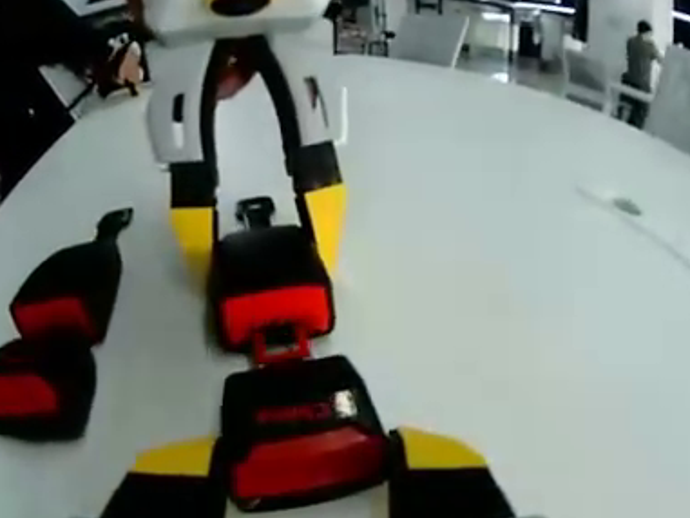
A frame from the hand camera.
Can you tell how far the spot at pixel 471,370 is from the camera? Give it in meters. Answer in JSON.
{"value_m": 0.151}

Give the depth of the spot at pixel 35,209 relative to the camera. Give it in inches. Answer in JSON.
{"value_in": 11.7}

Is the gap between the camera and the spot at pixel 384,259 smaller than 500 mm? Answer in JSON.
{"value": true}

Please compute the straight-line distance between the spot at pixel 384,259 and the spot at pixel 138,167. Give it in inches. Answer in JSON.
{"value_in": 12.2}

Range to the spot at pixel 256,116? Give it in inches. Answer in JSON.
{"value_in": 20.8}

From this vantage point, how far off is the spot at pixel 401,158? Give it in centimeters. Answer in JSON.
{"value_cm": 36.0}

